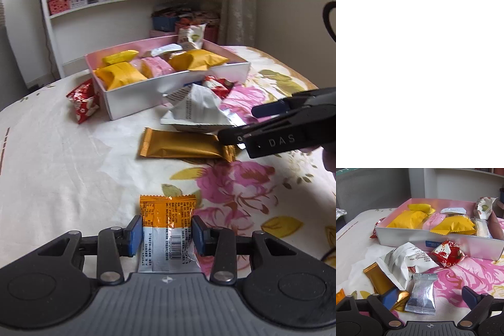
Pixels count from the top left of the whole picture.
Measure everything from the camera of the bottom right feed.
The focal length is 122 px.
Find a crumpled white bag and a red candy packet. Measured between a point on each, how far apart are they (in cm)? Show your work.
Crumpled white bag: pixel (404, 263), depth ~ 15.3 cm
Red candy packet: pixel (447, 256), depth ~ 17.6 cm
Offset in the image plane ~ 5.9 cm
Depth offset = 17.6 - 15.3 = 2.3 cm
Distance = sqrt(offset in the image plane**2 + depth offset**2) = sqrt(5.9**2 + 2.3**2) = 6.3 cm
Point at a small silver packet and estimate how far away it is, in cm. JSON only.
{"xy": [421, 295], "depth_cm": 14.8}
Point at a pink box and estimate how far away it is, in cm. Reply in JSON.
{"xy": [404, 237], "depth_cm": 22.3}
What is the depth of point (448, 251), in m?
0.183
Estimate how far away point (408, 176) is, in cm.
90.7
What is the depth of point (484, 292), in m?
0.162
